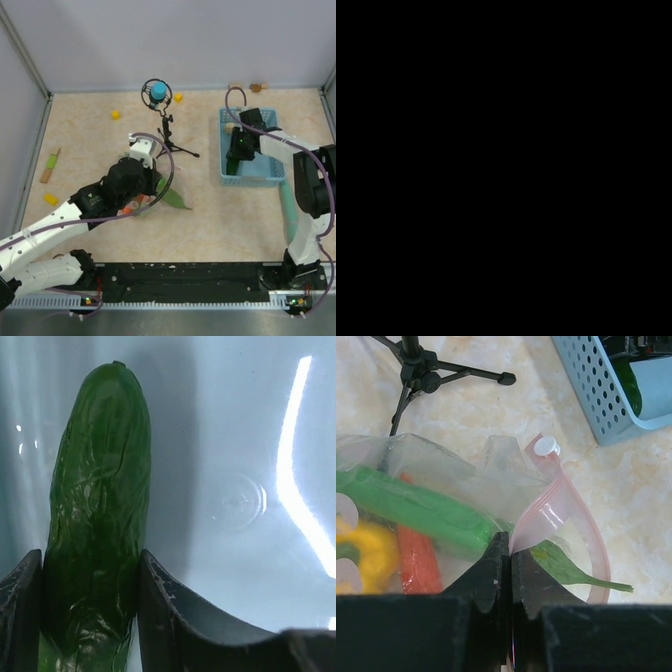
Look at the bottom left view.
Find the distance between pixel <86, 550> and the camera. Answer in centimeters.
Close to 10.7 centimeters.
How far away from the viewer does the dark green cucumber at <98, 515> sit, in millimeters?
It's about 106 millimeters away.
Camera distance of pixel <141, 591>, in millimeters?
114 millimeters, roughly.
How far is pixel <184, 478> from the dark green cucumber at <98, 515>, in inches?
Around 1.8 inches.
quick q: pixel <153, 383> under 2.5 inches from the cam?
no
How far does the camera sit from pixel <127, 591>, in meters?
Maybe 0.116 meters.
